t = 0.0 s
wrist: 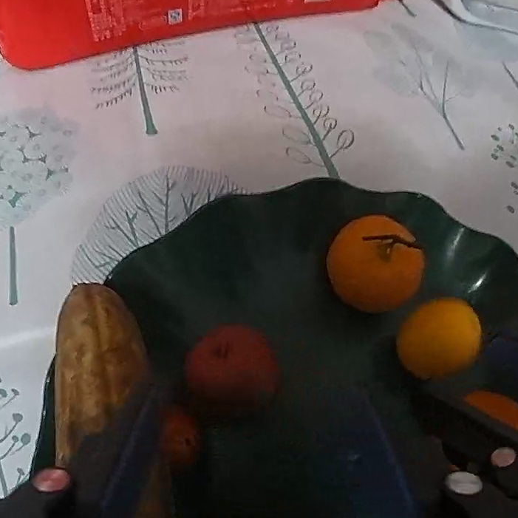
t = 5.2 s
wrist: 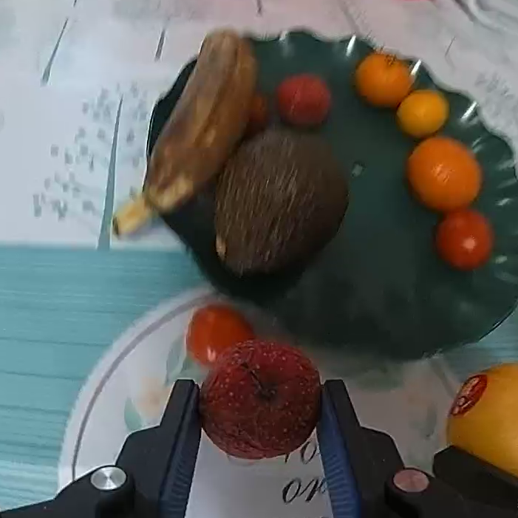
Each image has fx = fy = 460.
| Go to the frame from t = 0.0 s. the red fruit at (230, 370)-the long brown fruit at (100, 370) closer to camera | the long brown fruit |
